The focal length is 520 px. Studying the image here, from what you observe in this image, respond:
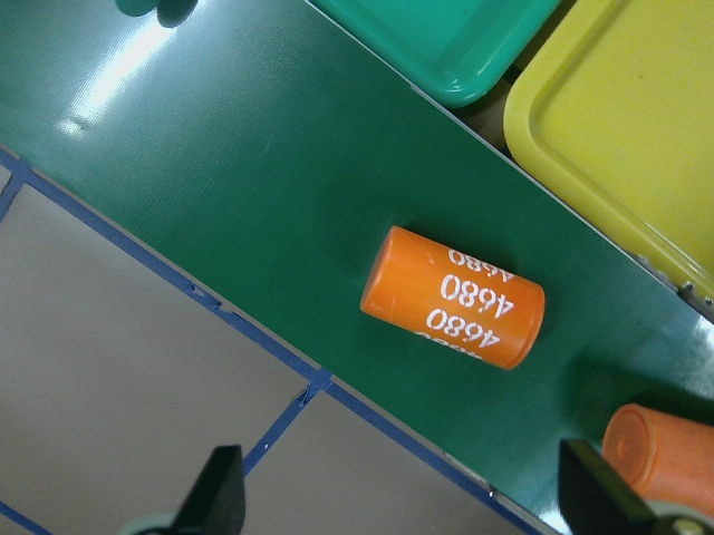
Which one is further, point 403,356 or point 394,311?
point 403,356

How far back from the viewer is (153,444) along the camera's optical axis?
39.1cm

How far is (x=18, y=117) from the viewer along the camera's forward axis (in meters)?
0.268

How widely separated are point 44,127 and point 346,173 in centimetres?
15.9

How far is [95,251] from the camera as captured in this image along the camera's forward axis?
35.5cm

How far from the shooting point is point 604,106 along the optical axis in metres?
0.318

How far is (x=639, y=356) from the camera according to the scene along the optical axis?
28.8cm

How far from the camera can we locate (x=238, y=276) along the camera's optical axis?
28.3 cm

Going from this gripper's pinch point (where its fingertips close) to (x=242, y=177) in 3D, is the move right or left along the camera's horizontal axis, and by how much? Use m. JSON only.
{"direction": "left", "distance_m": 0.073}

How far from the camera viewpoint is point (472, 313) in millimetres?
245

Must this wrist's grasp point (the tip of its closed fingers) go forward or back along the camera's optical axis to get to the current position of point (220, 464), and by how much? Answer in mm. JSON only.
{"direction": "back", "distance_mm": 27}

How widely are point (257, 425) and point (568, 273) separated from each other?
24.3 cm

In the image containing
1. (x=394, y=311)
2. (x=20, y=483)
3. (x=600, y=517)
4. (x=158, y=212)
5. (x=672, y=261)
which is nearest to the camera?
(x=600, y=517)

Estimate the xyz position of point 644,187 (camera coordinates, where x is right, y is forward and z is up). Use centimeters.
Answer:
(18.1, 32.9, 5.1)

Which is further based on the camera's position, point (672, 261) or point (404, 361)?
point (672, 261)

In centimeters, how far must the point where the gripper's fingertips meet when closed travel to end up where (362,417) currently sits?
22.4

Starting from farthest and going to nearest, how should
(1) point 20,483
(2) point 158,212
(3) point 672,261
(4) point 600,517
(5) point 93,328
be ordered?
1. (1) point 20,483
2. (5) point 93,328
3. (3) point 672,261
4. (2) point 158,212
5. (4) point 600,517

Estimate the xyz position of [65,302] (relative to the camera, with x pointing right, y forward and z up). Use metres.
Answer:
(-0.207, 0.365, -0.025)

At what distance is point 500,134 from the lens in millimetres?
324

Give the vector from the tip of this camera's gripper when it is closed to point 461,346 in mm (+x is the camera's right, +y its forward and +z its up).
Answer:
(39, 96, 19)

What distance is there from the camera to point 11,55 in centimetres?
26.1

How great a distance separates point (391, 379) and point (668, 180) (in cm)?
21.7

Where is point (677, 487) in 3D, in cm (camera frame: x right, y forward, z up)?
(15.8, 25.6, -10.9)

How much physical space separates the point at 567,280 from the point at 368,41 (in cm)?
17.3

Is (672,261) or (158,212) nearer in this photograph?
(158,212)

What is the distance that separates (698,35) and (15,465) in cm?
56.2

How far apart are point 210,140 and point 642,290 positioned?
241 millimetres
